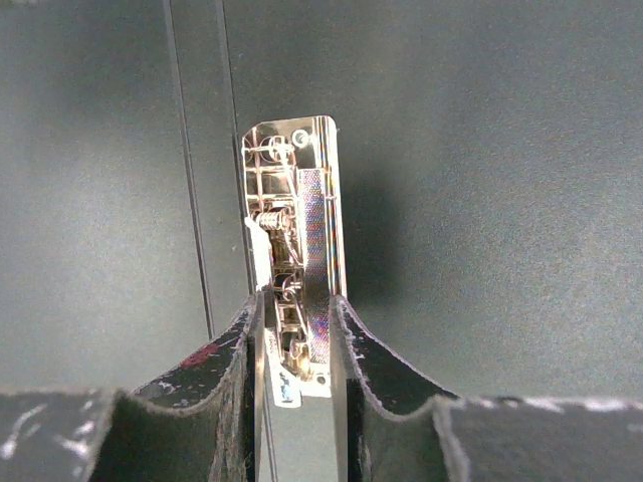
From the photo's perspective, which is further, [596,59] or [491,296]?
[491,296]

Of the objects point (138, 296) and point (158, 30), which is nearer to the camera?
point (158, 30)

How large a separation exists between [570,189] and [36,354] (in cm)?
22.8

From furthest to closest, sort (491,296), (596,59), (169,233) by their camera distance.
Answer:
(169,233), (491,296), (596,59)

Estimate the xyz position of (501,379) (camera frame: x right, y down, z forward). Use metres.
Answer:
(0.059, 0.046, 0.144)

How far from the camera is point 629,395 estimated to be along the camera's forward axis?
134mm

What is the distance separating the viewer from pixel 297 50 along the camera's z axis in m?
0.139

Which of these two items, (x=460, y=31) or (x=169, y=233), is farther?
(x=169, y=233)

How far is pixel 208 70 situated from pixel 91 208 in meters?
0.074

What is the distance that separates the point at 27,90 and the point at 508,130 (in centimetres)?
17.9

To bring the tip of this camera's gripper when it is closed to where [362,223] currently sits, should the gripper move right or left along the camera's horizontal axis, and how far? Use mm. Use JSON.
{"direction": "right", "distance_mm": 21}

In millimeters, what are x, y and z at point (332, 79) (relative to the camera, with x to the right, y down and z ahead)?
(3, -51, 138)

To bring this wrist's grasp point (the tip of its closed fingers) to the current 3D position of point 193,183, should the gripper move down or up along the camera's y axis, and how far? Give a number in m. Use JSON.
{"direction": "up", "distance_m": 0.043}

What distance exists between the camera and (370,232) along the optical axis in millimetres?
145

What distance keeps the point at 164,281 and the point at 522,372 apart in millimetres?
134

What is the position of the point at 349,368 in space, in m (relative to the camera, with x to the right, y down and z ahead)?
(0.005, 0.025, 0.086)

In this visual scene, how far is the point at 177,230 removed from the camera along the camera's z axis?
164mm

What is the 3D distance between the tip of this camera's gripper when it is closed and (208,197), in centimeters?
5.1

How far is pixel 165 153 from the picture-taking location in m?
0.158

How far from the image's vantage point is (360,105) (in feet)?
0.450

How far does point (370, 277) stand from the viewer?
148 millimetres

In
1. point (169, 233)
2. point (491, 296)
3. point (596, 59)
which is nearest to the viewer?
point (596, 59)

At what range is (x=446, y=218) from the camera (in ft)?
0.451

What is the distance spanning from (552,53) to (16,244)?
21.6 cm

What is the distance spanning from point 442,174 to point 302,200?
45 millimetres

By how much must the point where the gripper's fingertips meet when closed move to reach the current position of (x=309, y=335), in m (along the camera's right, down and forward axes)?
(0.003, 0.012, 0.004)

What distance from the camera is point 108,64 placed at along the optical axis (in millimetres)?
157
